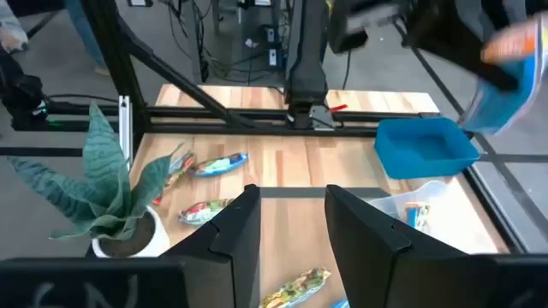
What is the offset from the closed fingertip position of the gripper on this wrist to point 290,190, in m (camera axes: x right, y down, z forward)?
(0.026, 0.059, 0.457)

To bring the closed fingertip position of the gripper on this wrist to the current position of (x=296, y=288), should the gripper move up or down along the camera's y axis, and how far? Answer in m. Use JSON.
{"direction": "down", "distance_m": 0.189}

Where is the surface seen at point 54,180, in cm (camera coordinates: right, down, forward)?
(-23.9, 3.1, 30.3)

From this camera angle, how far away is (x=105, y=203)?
359mm

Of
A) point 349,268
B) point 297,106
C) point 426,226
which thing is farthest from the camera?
point 297,106

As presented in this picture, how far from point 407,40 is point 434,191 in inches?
18.42

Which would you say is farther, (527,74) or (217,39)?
(217,39)

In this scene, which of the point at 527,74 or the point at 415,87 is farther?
the point at 415,87

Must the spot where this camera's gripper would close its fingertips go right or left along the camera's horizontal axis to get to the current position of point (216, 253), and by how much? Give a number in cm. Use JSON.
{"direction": "left", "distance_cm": 2.2}

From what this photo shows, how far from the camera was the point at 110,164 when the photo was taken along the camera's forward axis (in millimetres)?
361

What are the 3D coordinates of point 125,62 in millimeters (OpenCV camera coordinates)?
(-270, -164, 508)

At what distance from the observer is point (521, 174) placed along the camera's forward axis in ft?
5.76

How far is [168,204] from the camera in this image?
0.53 meters

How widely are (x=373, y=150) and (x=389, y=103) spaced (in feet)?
0.63

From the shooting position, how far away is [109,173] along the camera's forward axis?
0.36 meters

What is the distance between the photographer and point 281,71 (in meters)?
1.95

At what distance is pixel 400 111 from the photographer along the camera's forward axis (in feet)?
2.46

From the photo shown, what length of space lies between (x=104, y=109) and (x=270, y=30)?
186.3 cm

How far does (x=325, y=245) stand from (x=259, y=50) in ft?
6.07

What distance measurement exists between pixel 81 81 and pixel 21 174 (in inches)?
85.56

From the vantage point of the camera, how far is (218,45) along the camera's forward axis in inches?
86.04

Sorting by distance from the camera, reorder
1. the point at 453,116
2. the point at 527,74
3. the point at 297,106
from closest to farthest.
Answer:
the point at 527,74, the point at 297,106, the point at 453,116

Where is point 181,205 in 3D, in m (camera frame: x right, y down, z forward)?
(-0.171, 0.102, 0.527)

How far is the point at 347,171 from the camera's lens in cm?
60.8

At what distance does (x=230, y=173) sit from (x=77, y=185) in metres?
0.29

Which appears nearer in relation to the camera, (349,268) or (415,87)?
(349,268)

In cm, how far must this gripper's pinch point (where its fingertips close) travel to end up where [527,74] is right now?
17.3
